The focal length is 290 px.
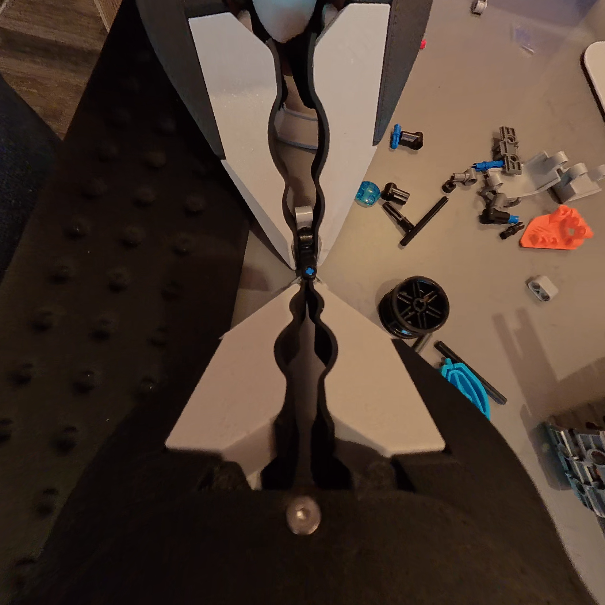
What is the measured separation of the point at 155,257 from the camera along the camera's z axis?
0.138 meters

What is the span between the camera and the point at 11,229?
140mm

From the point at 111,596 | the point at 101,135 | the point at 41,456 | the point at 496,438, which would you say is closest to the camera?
the point at 111,596

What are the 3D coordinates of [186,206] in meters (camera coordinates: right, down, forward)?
(-0.057, -0.047, 0.147)

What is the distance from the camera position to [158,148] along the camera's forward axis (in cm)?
15.5

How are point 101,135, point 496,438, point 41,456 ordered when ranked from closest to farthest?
1. point 496,438
2. point 41,456
3. point 101,135

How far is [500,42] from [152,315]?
33.6 centimetres

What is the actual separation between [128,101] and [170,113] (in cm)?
2.2

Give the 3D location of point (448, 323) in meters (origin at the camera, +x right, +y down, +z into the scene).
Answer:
(0.085, 0.013, 0.169)

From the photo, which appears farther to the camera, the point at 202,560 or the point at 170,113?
the point at 170,113

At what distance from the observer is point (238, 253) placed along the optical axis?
15.3cm

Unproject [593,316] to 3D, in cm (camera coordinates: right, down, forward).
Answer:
(18.3, 0.9, 18.2)

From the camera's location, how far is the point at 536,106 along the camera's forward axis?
229mm

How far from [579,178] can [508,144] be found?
5.9 centimetres

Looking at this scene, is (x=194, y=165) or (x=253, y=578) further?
(x=194, y=165)

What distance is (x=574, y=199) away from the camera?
0.202m

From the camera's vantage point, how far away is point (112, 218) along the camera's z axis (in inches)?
5.54

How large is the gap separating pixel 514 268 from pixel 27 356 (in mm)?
257

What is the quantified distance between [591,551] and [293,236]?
217mm

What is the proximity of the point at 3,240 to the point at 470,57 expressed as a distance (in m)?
0.330

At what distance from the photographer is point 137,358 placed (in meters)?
0.124

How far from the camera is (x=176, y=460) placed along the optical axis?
0.198 ft

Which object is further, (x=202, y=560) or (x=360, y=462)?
(x=360, y=462)
